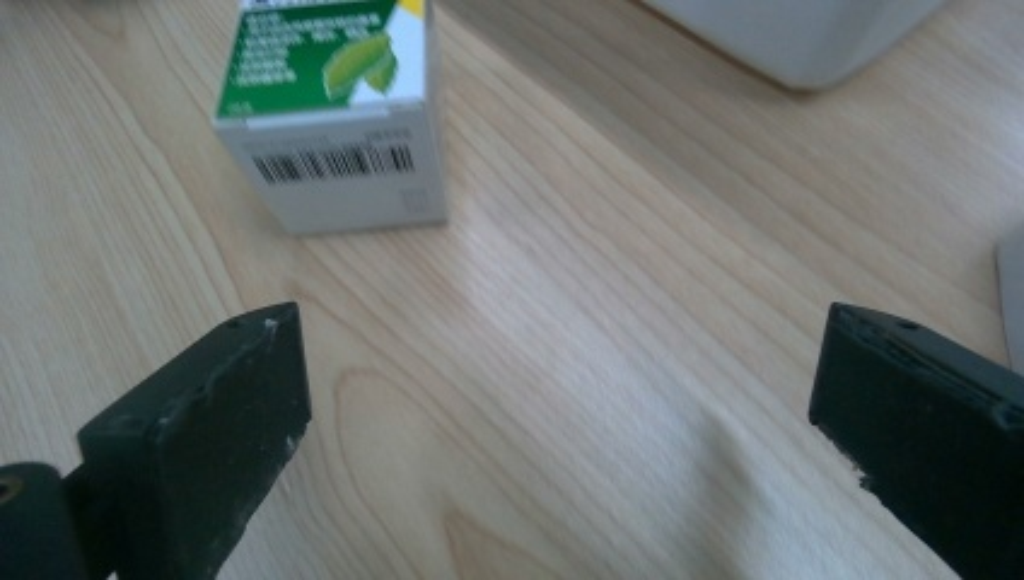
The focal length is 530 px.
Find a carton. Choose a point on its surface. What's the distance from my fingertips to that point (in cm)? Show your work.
Where the fingertips would meet: at (552, 330), depth ≈ 11.2 cm
Carton: at (332, 109), depth ≈ 11.3 cm
Ahead = object depth - fingertip depth = 11.3 - 11.2 = 0.1 cm
Right of the fingertips ≈ -4.7 cm
Down from the fingertips ≈ -4.7 cm
Straight-line distance = sqrt(ahead^2 + right^2 + down^2) = sqrt(0.1^2 + (-4.7)^2 + (-4.7)^2) = 6.6 cm
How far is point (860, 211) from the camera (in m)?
0.146
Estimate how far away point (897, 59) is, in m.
0.174
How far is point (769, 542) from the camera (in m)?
0.109
